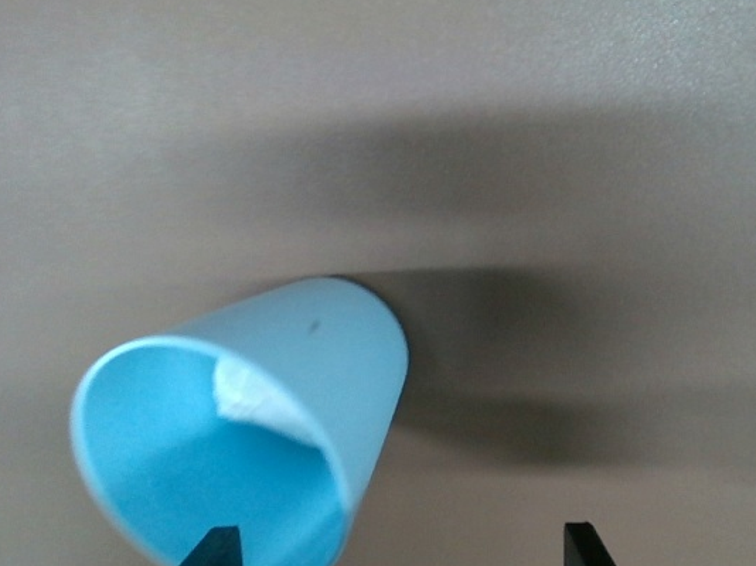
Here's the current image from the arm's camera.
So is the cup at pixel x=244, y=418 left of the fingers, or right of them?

Left

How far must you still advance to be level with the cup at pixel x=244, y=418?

1.4 inches

